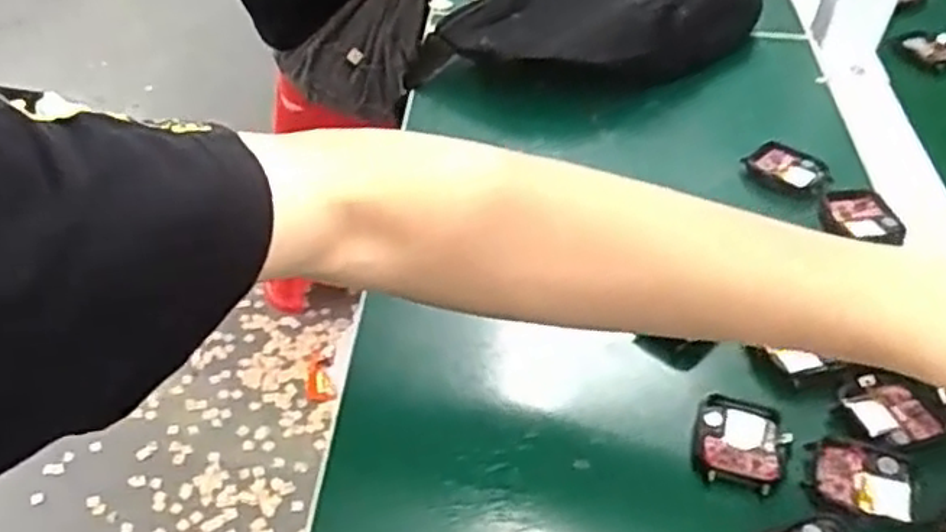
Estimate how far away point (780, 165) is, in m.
0.53
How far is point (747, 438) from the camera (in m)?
0.38
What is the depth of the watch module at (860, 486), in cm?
37.0
